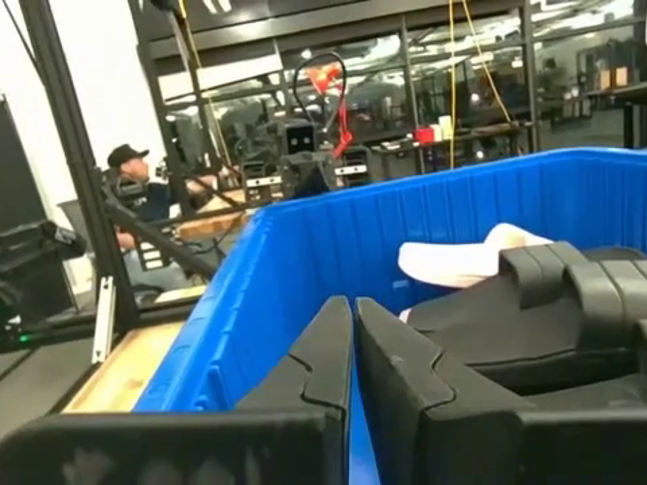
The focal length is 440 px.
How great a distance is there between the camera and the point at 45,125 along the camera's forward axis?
11.493ft

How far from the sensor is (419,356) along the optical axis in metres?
0.074

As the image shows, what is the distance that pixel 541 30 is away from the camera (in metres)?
4.591

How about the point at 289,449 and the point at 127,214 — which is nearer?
the point at 289,449

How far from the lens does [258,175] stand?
0.624 metres

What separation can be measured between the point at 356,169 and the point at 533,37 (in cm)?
496.5

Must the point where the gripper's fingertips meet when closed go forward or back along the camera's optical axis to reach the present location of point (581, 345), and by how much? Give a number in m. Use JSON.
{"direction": "forward", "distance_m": 0.214}

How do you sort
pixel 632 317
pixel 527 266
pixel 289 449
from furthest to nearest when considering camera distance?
pixel 527 266 → pixel 632 317 → pixel 289 449

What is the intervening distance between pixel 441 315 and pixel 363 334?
1.264 ft

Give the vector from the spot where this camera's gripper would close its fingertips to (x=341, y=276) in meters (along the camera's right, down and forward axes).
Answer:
(0.016, 0.029, 0.500)

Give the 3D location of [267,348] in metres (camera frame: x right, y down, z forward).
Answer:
(-0.042, 0.080, 0.331)

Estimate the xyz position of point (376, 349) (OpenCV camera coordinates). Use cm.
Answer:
(1.0, 2.0, 8.4)

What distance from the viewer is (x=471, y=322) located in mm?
428

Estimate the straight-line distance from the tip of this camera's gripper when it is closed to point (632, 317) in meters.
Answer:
0.286

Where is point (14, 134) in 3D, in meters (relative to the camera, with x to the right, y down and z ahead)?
(-2.341, -0.821, 3.263)

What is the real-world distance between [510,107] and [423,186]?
15.979 feet

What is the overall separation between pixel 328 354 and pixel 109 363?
2.367 ft

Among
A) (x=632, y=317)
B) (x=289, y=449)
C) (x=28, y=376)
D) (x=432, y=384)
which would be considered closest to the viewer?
(x=289, y=449)

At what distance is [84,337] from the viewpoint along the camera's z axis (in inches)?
32.11

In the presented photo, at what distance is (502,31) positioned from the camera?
4.696 metres

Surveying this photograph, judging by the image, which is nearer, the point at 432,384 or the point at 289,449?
the point at 289,449

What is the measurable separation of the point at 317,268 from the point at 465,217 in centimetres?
21.3

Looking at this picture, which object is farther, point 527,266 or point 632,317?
point 527,266

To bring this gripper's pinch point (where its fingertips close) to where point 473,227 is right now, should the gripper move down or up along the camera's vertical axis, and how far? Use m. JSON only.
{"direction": "up", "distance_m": 0.039}

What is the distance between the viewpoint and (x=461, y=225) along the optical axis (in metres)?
0.600

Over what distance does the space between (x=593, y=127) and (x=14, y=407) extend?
5.456 m

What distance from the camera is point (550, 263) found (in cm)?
42.5
